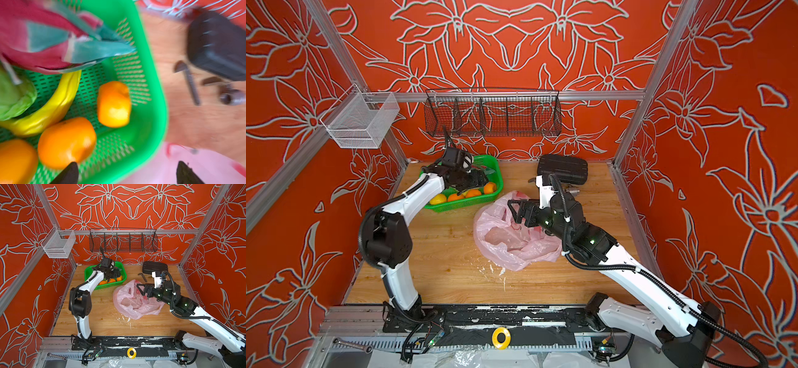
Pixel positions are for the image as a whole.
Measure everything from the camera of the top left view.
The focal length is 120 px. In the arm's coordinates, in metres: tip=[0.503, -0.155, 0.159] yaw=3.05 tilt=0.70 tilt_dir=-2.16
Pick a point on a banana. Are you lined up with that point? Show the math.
Banana: pixel (55, 110)
Spot straight below the gripper: (98, 141)
Gap right in the picture: about -0.066 m
Gap up in the picture: about 0.046 m
Picture right, in the arm's axes = (cos(yaw), sin(yaw)) = (cos(3.05), sin(3.05)) = (-0.996, 0.091)
Picture up, in the arm's axes = (-sin(yaw), cos(yaw)) = (-0.091, -0.996)
Move = gap right * picture right + gap up * picture up = -0.066 * (-0.996, 0.091) + 0.046 * (-0.091, -0.996) = (0.062, -0.052) m
New position = tip + move = (0.503, -0.155) + (0.062, -0.052) = (0.565, -0.207) m
Distance to move = sqrt(0.062^2 + (-0.052)^2) = 0.081 m
Lined up (within 0.02 m)? 0.081 >= 0.02, so no
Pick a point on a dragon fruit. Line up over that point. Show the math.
Dragon fruit: pixel (12, 34)
Spot straight below the gripper: (98, 141)
Gap right in the picture: about -0.096 m
Gap up in the picture: about 0.110 m
Picture right, in the arm's axes = (cos(yaw), sin(yaw)) = (cos(3.05), sin(3.05)) = (-0.996, 0.091)
Picture up, in the arm's axes = (-sin(yaw), cos(yaw)) = (-0.091, -0.996)
Move = gap right * picture right + gap up * picture up = -0.096 * (-0.996, 0.091) + 0.110 * (-0.091, -0.996) = (0.086, -0.118) m
New position = tip + move = (0.503, -0.155) + (0.086, -0.118) = (0.589, -0.273) m
Distance to move = sqrt(0.086^2 + (-0.118)^2) = 0.146 m
Lined up already (within 0.02 m)? 0.146 >= 0.02, so no
